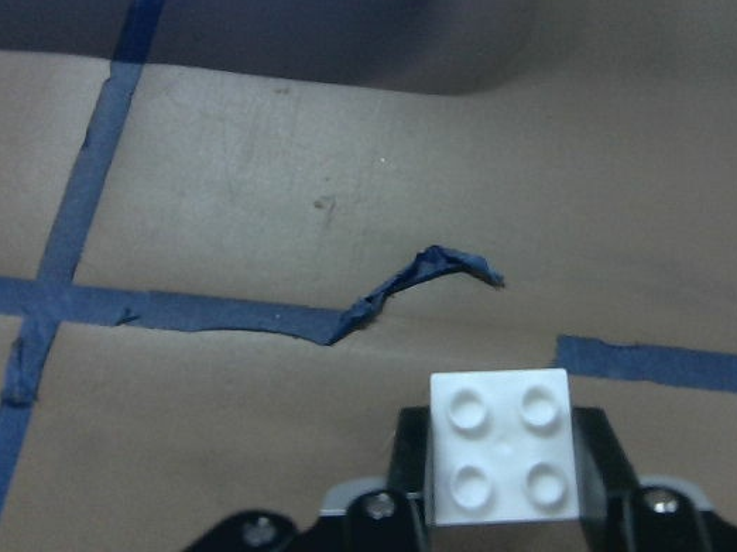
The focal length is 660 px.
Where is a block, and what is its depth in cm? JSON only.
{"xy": [501, 431], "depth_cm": 14.5}
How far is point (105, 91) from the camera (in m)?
0.197
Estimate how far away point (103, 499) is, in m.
0.157
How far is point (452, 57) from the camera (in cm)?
20.5
